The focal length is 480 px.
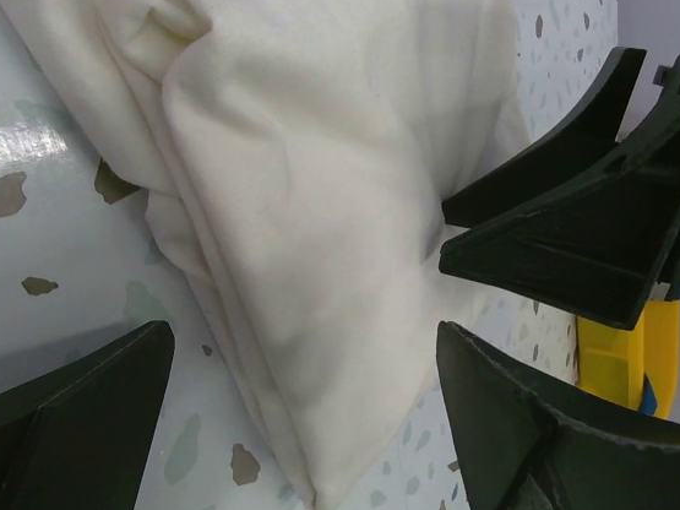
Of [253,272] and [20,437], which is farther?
[253,272]

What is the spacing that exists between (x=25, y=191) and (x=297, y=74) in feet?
0.268

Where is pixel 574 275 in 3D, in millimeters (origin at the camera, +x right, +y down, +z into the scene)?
(97, 8, 200)

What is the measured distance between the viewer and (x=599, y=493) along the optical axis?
0.063 m

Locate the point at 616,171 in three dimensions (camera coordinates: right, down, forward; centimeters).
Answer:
(10.3, -3.1, 17.8)

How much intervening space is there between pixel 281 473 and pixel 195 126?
15.2 centimetres

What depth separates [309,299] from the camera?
0.160 metres

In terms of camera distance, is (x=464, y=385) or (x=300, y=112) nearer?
(x=464, y=385)

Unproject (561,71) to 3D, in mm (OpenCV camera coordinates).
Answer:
(199, -165, 429)

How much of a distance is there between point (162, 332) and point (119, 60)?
2.93 inches

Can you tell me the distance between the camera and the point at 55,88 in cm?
12.2

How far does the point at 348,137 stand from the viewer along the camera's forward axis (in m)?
0.172

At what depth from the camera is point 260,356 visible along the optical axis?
15.5 cm

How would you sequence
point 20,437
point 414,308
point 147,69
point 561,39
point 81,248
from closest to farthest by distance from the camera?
1. point 20,437
2. point 147,69
3. point 81,248
4. point 414,308
5. point 561,39

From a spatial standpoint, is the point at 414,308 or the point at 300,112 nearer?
the point at 300,112

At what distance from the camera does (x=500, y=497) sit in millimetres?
97

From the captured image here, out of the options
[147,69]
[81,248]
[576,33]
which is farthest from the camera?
[576,33]

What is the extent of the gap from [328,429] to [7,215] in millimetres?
123

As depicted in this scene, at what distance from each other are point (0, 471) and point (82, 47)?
0.096 m

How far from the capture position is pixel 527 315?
0.405 m

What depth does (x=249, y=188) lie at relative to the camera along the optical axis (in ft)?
0.442

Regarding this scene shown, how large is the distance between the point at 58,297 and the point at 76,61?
0.064 m

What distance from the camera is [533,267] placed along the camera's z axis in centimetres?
20.5
